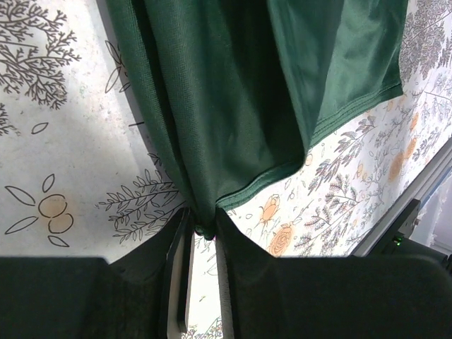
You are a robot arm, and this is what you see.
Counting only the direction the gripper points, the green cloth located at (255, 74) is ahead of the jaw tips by 5.5 cm.
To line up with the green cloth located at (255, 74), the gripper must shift right.
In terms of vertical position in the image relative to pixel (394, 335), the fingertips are further up.
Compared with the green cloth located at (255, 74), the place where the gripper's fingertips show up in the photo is lower.
